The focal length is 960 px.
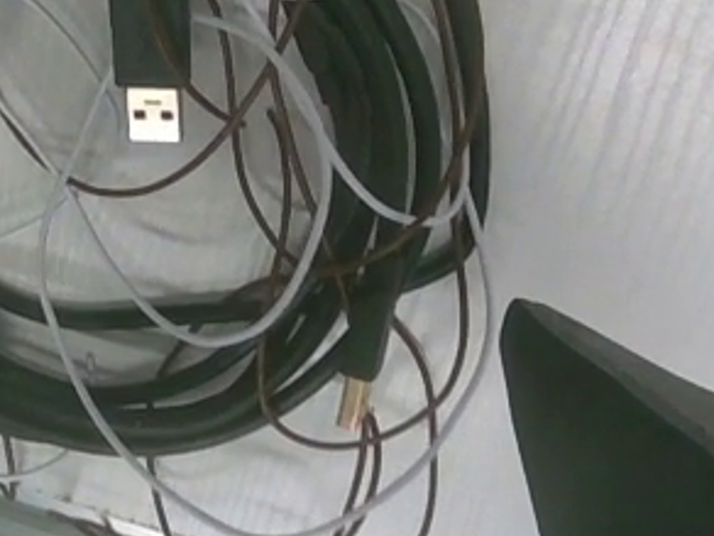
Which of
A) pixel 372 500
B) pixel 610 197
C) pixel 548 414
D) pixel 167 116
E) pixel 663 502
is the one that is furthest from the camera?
pixel 372 500

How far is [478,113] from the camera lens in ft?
0.708

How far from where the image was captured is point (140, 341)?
0.245m

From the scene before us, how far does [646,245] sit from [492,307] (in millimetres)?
38

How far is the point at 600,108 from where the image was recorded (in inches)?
8.69

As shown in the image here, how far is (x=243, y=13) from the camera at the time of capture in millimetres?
210

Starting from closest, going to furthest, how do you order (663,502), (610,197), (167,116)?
(663,502), (167,116), (610,197)

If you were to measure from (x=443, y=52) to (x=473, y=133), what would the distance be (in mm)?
19

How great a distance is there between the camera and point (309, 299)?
22.5cm

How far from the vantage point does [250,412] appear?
0.780 feet

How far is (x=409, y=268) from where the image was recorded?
8.69 inches

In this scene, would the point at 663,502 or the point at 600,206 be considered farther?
the point at 600,206

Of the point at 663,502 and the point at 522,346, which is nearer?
the point at 663,502

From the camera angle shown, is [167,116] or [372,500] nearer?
[167,116]

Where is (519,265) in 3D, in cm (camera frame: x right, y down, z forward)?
(3.8, -0.1, 23.3)

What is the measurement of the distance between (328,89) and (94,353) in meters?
0.095

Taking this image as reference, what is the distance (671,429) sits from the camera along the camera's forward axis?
100mm

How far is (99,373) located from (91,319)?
0.055ft

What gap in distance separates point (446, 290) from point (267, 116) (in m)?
0.060

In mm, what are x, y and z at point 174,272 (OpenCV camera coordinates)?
(-46, 1, 238)

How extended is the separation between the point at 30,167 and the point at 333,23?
0.086 meters

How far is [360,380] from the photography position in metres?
0.230

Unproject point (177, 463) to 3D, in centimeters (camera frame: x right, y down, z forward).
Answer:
(-4.9, 5.3, 25.7)
